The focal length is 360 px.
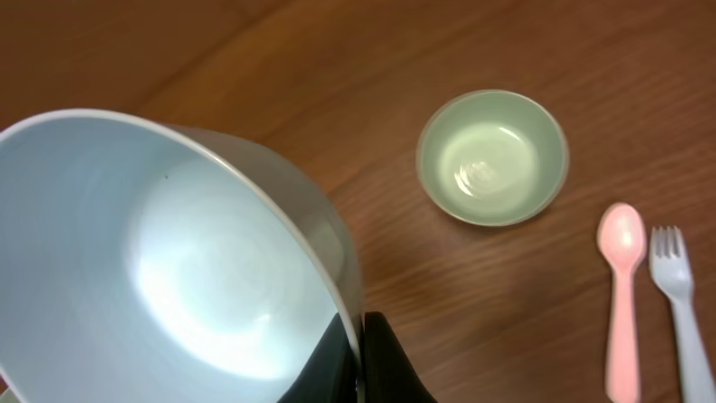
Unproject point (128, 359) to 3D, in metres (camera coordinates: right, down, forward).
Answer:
(-0.082, 0.058, 0.130)

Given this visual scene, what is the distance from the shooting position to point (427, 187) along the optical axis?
0.332m

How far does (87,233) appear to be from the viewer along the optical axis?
0.415 ft

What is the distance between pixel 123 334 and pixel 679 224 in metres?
0.389

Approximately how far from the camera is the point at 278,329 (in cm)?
13.7

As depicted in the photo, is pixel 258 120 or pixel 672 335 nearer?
pixel 672 335

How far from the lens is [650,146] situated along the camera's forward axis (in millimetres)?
311

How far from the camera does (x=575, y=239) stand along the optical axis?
12.48 inches

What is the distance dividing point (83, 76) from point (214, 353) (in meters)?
0.483

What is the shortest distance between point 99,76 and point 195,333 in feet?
1.543

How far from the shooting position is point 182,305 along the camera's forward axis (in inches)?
5.57

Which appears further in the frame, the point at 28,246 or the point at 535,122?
the point at 535,122

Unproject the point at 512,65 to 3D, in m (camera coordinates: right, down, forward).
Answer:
(0.158, -0.135, 0.361)

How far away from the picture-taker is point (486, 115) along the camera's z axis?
348mm

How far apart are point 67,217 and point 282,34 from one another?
40.0 centimetres

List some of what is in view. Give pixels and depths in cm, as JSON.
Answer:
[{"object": "light-blue round bowl", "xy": [169, 258], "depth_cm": 13.9}]

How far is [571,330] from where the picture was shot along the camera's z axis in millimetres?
306
